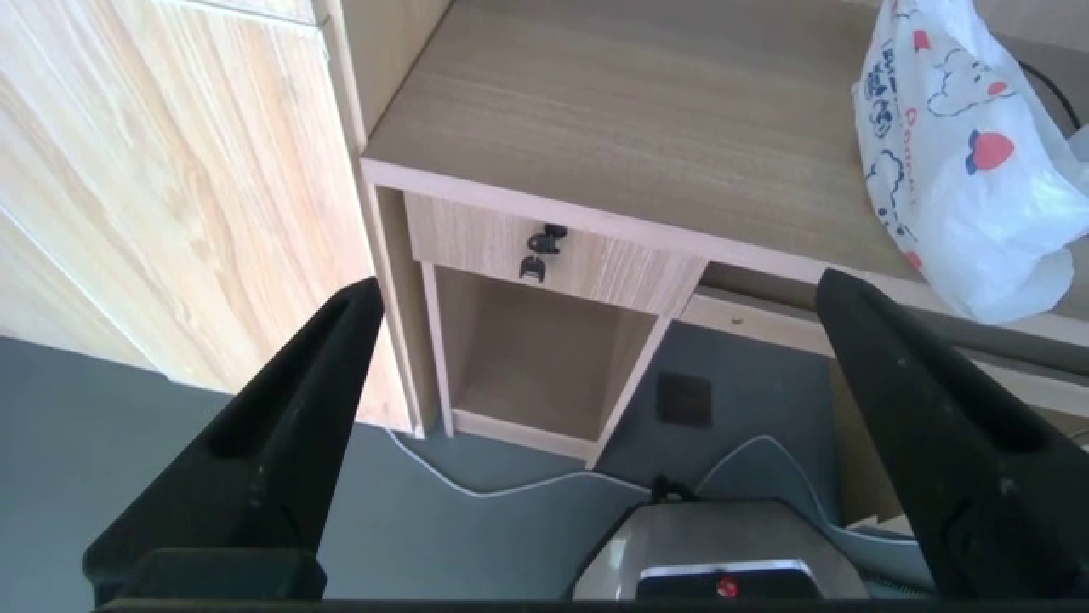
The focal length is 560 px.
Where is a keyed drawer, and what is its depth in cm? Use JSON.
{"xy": [610, 271], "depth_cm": 55.6}
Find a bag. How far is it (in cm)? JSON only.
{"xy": [977, 177], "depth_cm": 39.2}
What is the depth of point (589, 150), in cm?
51.0
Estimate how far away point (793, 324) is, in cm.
56.0
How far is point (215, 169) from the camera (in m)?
0.542
